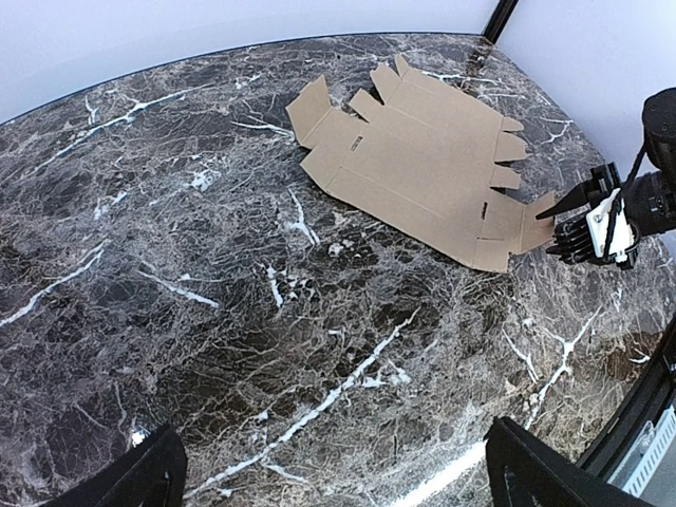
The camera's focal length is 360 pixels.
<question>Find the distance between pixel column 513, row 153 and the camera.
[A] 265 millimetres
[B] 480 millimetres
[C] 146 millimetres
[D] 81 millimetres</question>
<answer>B</answer>
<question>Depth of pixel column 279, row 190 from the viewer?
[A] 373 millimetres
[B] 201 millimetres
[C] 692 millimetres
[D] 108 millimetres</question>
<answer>A</answer>
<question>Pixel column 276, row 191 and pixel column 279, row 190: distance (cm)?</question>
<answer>0.4 centimetres</answer>
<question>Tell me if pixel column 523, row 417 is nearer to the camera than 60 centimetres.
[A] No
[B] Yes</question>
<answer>B</answer>
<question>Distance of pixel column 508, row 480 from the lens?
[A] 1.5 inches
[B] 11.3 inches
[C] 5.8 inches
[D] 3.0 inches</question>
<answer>D</answer>
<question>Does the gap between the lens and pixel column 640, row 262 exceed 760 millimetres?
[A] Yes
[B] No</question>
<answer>B</answer>
